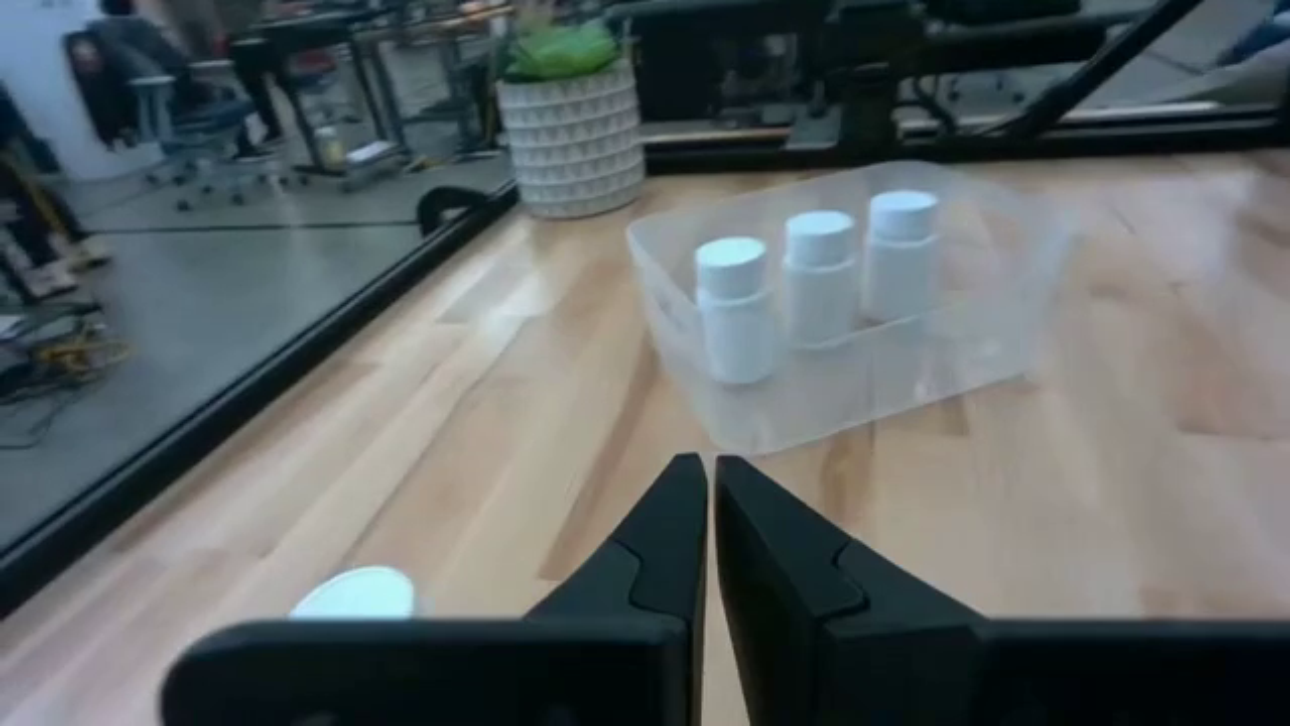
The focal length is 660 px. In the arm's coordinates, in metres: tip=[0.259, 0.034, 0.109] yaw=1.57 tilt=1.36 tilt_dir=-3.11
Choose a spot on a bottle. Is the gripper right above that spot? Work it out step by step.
Bottle: pixel (732, 295)
Spot straight below the gripper: below the picture
Offset right in the picture ≈ 0.020 m
Offset up in the picture ≈ 0.193 m
Picture right, in the arm's axes = (cos(yaw), sin(yaw)) = (cos(1.57), sin(1.57)) = (0.001, 1.000)
Picture up, in the arm's axes = (-sin(yaw), cos(yaw)) = (-1.000, 0.001)
Move = offset right × picture right + offset up × picture up = 0.020 × (0.001, 1.000) + 0.193 × (-1.000, 0.001) = (-0.193, 0.020) m
Target = tip + move = (0.259, 0.034) + (-0.193, 0.020) = (0.066, 0.054) m
Distance to move = √((-0.193)² + 0.020²) = 0.194 m
Lined up (within 0.02 m)? 0.194 ≥ 0.02, so no
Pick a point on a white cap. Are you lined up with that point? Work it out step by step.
White cap: pixel (901, 210)
Spot straight below the gripper: below the picture
Offset right in the picture ≈ 0.121 m
Offset up in the picture ≈ 0.270 m
Picture right, in the arm's axes = (cos(yaw), sin(yaw)) = (cos(1.57), sin(1.57)) = (0.001, 1.000)
Picture up, in the arm's axes = (-sin(yaw), cos(yaw)) = (-1.000, 0.001)
Move = offset right × picture right + offset up × picture up = 0.121 × (0.001, 1.000) + 0.270 × (-1.000, 0.001) = (-0.270, 0.121) m
Target = tip + move = (0.259, 0.034) + (-0.270, 0.121) = (-0.011, 0.155) m
Distance to move = √((-0.270)² + 0.121²) = 0.296 m
Lined up (within 0.02 m)? 0.296 ≥ 0.02, so no
